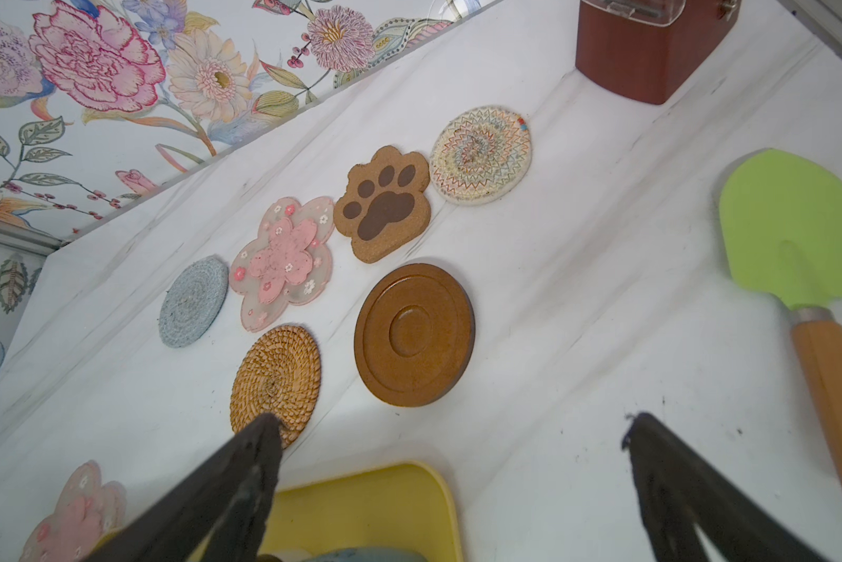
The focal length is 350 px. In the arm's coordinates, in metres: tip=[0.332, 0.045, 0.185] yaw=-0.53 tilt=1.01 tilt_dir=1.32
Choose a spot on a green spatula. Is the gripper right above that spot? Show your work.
Green spatula: pixel (801, 239)
Spot straight below the gripper: (549, 432)
Error right in the picture ~ 0.167 m
Error up in the picture ~ 0.098 m
Picture right, in the arm's axes = (cos(yaw), sin(yaw)) = (cos(-0.53), sin(-0.53)) = (0.863, -0.506)
Picture up, in the arm's axes = (-sin(yaw), cos(yaw)) = (0.506, 0.863)
Move = error right * picture right + error up * picture up = 0.167 * (0.863, -0.506) + 0.098 * (0.506, 0.863) = (0.194, 0.000) m
Target = tip + move = (0.332, 0.045) + (0.194, 0.000) = (0.526, 0.045) m
Distance to move = sqrt(0.194**2 + 0.000**2) = 0.194 m
Lined up (within 0.02 m)? 0.194 >= 0.02, so no
